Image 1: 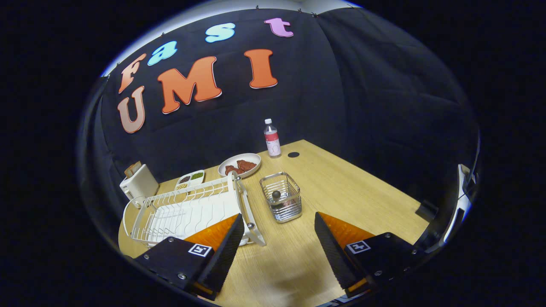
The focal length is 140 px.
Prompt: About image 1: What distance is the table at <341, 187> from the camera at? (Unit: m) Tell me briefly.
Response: 0.353 m from the camera.

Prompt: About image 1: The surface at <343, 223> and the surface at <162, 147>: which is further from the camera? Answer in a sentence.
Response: The surface at <162, 147> is further away.

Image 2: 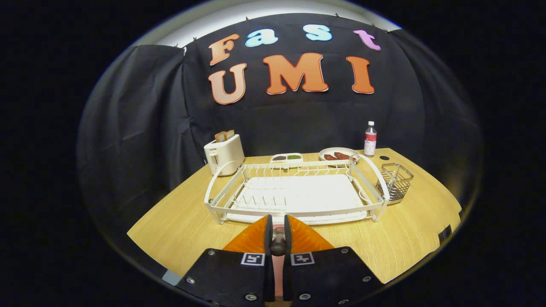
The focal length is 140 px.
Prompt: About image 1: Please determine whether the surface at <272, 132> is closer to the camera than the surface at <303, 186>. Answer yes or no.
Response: No

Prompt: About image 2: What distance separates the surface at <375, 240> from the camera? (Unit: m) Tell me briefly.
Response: 0.177 m, roughly.

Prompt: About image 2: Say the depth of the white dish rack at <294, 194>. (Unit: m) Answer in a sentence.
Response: The white dish rack at <294, 194> sits about 0.401 m away.

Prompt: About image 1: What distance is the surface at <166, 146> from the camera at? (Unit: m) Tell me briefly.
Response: 0.602 m.

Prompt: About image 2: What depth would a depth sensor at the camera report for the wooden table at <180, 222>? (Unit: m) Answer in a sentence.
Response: The camera is 0.296 m from the wooden table at <180, 222>.

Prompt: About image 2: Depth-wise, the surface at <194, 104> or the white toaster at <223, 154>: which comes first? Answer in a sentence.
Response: The white toaster at <223, 154> is nearer the lens.

